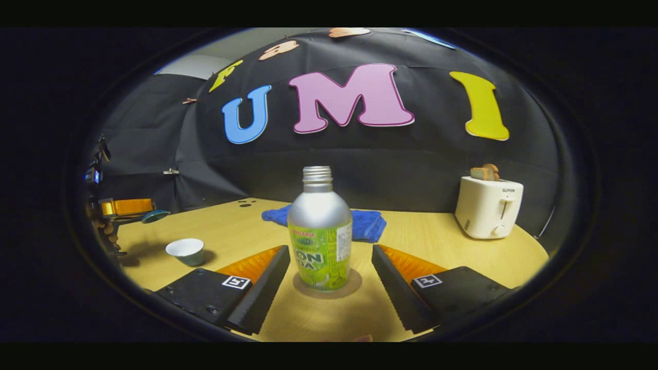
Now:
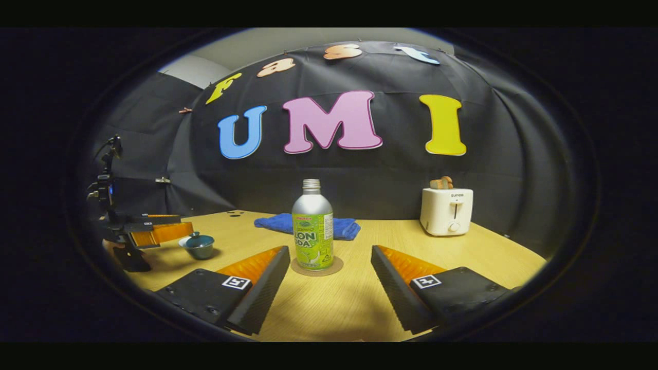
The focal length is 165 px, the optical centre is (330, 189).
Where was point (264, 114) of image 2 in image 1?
[270, 93]
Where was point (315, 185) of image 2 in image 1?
[323, 177]
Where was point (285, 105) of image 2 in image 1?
[291, 81]
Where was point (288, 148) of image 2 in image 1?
[298, 127]
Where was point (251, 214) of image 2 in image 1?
[263, 203]
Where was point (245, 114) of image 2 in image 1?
[249, 95]
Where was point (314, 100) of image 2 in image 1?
[325, 74]
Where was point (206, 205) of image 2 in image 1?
[218, 194]
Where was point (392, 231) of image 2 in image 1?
[424, 231]
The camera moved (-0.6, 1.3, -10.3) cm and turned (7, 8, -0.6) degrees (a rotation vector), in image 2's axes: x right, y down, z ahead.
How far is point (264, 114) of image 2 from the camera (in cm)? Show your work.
Same point in image 1: (270, 93)
Lens distortion: too large to triangulate
Depth ~ 62.2 cm
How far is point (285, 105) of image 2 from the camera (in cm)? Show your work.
Same point in image 1: (291, 81)
Lens distortion: too large to triangulate
Depth ~ 59.5 cm
